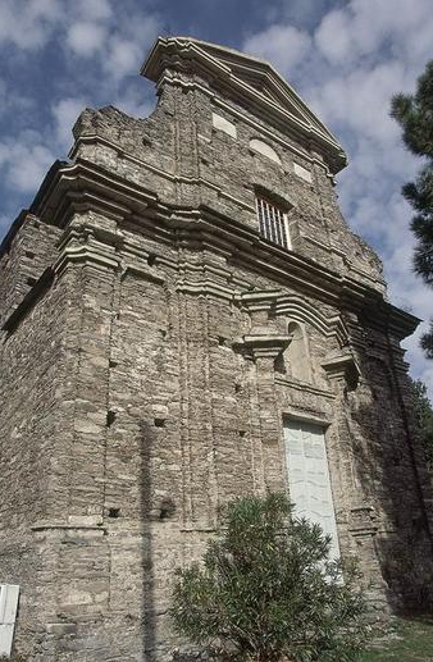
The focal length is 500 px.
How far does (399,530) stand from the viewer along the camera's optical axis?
11173 mm

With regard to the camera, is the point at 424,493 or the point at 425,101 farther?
the point at 424,493

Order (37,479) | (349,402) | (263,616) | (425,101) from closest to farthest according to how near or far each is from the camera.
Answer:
1. (263,616)
2. (37,479)
3. (425,101)
4. (349,402)

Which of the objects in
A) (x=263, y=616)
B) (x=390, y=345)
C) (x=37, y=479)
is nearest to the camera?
(x=263, y=616)

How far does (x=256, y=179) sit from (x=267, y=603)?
10.3 meters

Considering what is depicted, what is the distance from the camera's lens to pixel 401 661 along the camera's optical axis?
6.57m

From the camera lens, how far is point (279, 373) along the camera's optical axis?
10339 mm

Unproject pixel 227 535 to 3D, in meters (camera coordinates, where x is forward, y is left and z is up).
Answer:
(6.80, -0.15, -2.83)

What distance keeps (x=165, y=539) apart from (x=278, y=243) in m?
7.80

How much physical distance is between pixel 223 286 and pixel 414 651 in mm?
6840

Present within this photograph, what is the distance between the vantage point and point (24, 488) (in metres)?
7.68

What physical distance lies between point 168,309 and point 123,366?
1.70 meters

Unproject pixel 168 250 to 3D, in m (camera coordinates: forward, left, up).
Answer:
(10.01, 0.97, 1.62)

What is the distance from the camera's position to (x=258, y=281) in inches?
443

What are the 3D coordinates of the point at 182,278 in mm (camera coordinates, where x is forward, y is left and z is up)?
(9785, 670, 1033)

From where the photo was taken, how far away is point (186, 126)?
1223 cm

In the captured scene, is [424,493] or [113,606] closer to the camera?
[113,606]

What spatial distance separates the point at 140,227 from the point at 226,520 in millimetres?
5682

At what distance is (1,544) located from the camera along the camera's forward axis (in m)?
7.96

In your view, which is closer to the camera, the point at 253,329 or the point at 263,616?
the point at 263,616

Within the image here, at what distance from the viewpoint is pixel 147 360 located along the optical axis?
8620mm

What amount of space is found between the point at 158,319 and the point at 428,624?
24.5 ft

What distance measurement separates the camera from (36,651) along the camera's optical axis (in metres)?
5.80
